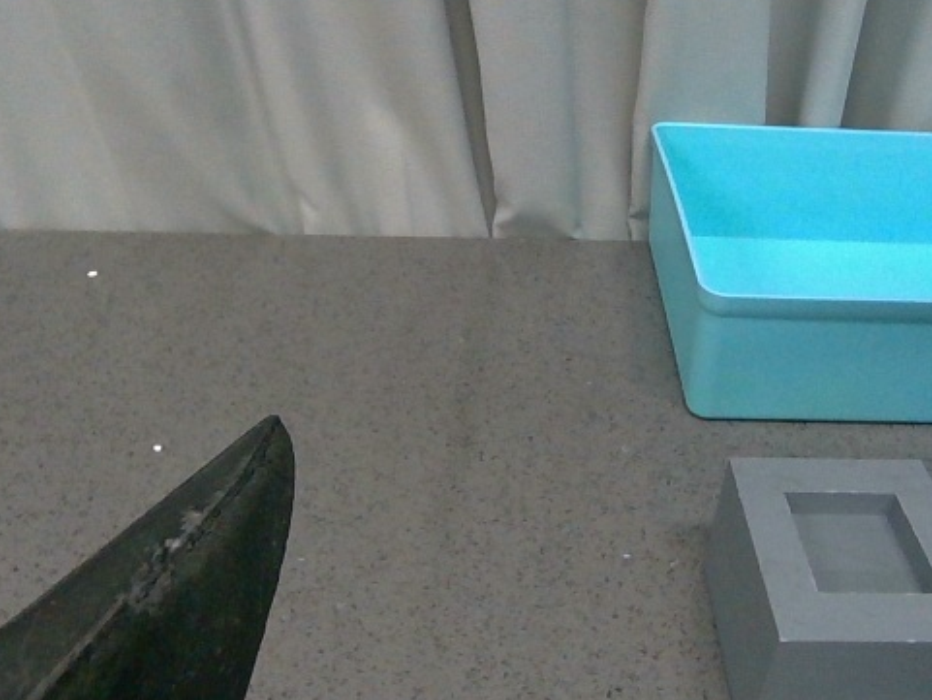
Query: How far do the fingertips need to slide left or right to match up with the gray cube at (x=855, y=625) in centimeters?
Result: 10.8 cm right
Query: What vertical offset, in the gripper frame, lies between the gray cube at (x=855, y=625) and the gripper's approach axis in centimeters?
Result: 17.9 cm down
